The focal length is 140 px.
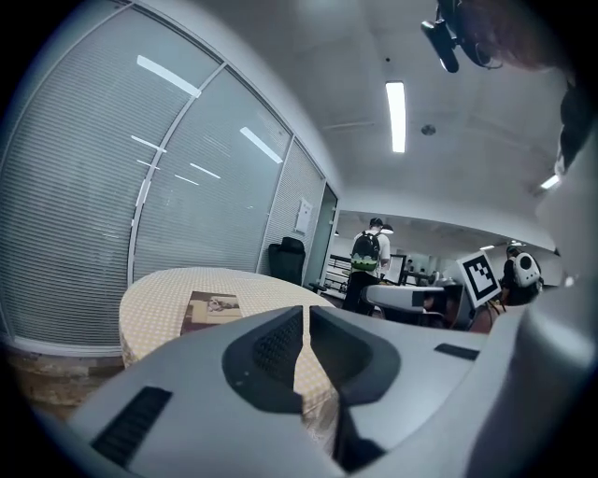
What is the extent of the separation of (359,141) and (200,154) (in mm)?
2883

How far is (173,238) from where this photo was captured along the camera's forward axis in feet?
2.442

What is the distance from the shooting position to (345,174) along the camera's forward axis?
3.243m

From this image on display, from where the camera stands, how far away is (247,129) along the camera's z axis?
102.5 centimetres

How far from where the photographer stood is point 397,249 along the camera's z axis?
13.204ft

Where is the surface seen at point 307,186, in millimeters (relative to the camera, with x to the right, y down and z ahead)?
(103, -763, 2009)

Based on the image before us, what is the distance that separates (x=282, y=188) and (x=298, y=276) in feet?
3.513

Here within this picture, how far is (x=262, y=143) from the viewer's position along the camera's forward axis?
1198 mm

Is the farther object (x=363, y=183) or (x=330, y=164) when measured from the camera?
(x=363, y=183)

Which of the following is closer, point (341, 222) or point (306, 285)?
point (306, 285)

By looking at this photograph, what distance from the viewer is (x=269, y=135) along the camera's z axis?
1.246 meters

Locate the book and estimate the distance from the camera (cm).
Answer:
(212,307), 37.2 cm

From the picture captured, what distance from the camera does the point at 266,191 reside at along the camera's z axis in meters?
1.379

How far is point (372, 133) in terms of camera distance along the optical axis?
7.075 ft

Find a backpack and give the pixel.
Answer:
(366, 253)

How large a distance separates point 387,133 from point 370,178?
3.787ft

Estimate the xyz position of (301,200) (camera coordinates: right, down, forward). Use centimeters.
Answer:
(0.7, -52.2, 191.6)

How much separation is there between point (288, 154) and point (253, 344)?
5.883ft

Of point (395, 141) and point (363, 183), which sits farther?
point (363, 183)
